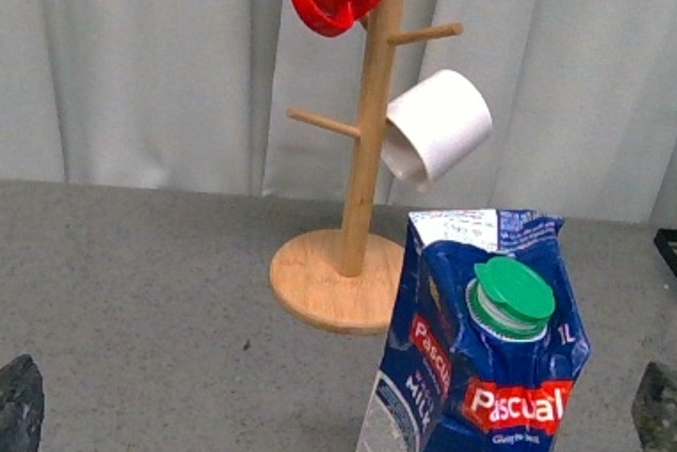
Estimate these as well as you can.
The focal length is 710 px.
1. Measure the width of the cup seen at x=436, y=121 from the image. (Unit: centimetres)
That'd be about 6.2 cm.
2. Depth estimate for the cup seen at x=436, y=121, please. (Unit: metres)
I'd estimate 0.506 m.
